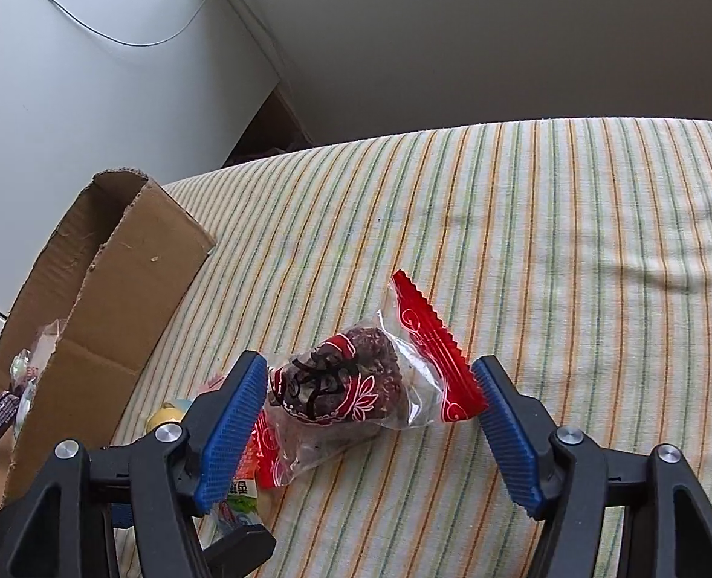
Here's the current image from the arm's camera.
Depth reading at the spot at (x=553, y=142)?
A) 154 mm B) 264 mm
A
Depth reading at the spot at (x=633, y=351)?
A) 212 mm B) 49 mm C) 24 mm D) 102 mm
D
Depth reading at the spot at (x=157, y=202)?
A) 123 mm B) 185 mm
B
